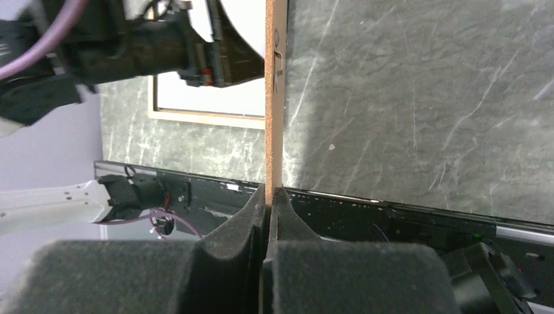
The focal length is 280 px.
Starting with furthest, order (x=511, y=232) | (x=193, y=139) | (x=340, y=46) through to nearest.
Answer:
1. (x=193, y=139)
2. (x=340, y=46)
3. (x=511, y=232)

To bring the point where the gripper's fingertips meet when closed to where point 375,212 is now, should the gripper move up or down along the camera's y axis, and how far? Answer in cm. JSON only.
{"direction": "down", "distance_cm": 6.3}

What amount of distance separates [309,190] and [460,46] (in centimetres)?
28.4

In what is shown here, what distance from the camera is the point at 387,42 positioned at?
1.256ft

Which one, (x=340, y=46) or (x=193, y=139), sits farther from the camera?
(x=193, y=139)

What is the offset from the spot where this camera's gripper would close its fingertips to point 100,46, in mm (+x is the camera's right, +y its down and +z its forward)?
(-169, -124, 122)

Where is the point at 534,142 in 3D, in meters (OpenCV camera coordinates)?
(0.283, -0.015, 0.313)

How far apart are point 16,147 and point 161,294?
87.0 centimetres

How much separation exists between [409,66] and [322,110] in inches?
5.32

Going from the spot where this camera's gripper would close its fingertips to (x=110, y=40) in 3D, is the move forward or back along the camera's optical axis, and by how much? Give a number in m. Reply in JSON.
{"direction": "forward", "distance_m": 0.125}

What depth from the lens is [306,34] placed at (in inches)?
17.40

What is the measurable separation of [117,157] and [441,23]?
776 mm

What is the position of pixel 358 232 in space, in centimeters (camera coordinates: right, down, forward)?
(11.5, 11.6, 42.6)

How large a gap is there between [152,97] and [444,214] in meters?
0.613

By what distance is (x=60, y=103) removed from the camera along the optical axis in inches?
10.68

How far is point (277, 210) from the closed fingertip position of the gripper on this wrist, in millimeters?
46

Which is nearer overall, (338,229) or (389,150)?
(389,150)

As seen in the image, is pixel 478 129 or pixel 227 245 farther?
pixel 478 129

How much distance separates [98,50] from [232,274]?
306 millimetres

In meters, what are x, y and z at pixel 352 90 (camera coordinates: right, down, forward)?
(0.102, -0.095, 0.413)

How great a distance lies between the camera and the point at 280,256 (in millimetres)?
32

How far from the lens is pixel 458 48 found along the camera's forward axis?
1.120 ft

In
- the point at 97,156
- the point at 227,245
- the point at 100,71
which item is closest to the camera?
the point at 227,245

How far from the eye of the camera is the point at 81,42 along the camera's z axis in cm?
25.9

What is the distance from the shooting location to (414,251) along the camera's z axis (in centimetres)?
3.3

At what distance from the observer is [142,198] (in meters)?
0.594

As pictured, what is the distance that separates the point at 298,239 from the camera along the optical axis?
0.080m
